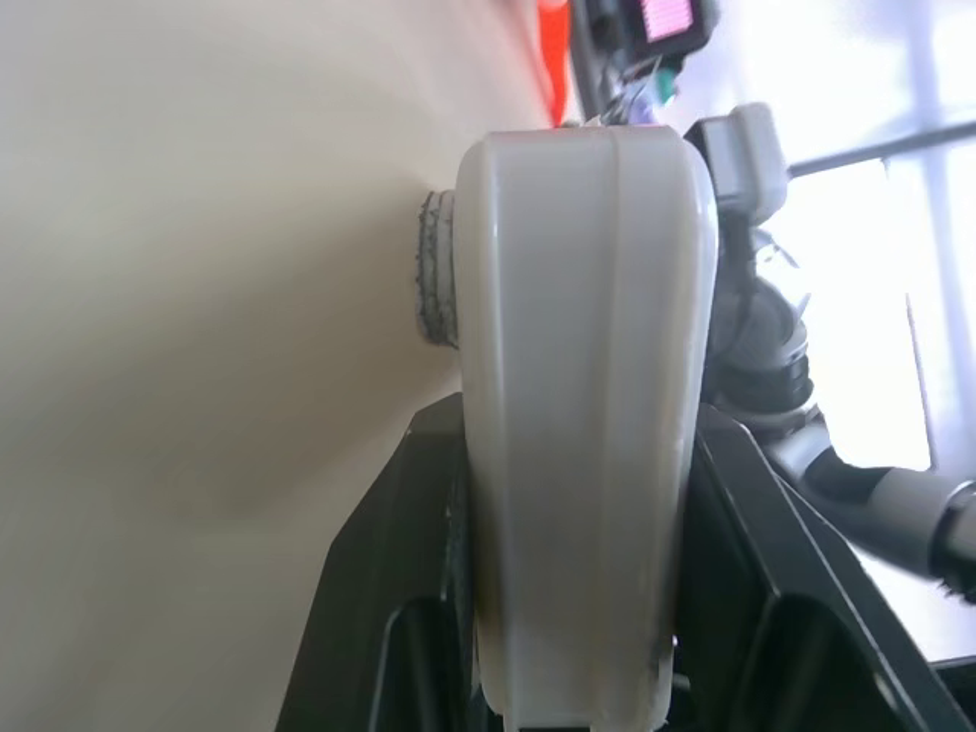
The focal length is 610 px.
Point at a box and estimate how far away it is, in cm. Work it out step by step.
Position in the image: (587, 383)
Edges: (465, 429), (694, 429)
Size in the image = 694 - 465 = 229 px
Real size ~ 2.4 cm
Depth = focal length * real size / size in the image = 610 * 2.4 / 229 = 6.4 cm
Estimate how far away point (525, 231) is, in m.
0.061
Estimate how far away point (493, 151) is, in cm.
6.2
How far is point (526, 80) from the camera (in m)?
0.368
